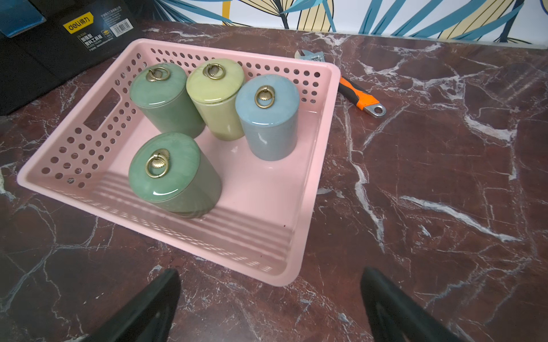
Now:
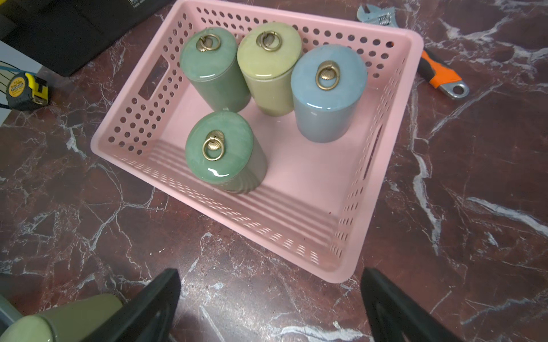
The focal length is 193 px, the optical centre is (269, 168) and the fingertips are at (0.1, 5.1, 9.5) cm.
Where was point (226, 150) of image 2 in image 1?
[170, 167]
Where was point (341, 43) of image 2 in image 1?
[279, 75]
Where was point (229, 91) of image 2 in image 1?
[181, 118]
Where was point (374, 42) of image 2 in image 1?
[304, 73]
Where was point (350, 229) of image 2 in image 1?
[295, 231]
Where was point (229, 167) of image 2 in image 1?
[173, 184]
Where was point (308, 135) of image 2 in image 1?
[259, 154]
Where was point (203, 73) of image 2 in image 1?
[152, 100]
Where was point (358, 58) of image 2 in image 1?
[292, 84]
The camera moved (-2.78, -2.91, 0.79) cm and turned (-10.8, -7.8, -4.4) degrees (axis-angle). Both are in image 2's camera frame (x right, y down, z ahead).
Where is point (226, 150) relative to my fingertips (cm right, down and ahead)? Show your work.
Match in image 1: (170, 167)
Lens distortion: small
Corrected for the turn = (170, 167) rotated by (10.8, 7.8, 4.4) degrees = (201, 125)
Shift in x = 201 - 226 = -25 px
Pixels from centre = 201 - 269 = -68 px
Depth = (focal length * move right - pixels from centre * move ahead) / shift = (193 * (-2.78) - (-68) * 0.79) / (-25) = (-536.54 - (-53.72)) / (-25) = -482.82 / (-25) = 19.3 cm
Right of the camera ~ -4.3 cm
Down from the camera ~ -1.6 cm
From the fingertips = (right, down, depth) - fingertips = (-4.3, -1.6, 19.3) - (0.1, 5.1, 9.5) = (-4.4, -6.7, 9.8) cm
If I closed now, would that point be between the fingertips? no
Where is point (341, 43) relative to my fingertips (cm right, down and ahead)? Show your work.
Match in image 1: (279, 75)
Lens distortion: small
Corrected for the turn = (279, 75) rotated by (10.8, 7.8, 4.4) degrees = (318, 25)
Shift in x = 318 - 341 = -23 px
Pixels from centre = 318 - 269 = 49 px
Depth = (focal length * move right - pixels from centre * move ahead) / shift = (193 * (-2.78) - 49 * 0.79) / (-23) = (-536.54 - 38.71) / (-23) = -575.25 / (-23) = 25.0 cm
Right of the camera ~ 9.4 cm
Down from the camera ~ -15.1 cm
From the fingertips = (right, down, depth) - fingertips = (9.4, -15.1, 25.0) - (0.1, 5.1, 9.5) = (9.3, -20.2, 15.5) cm
If I closed now, would that point be between the fingertips? no
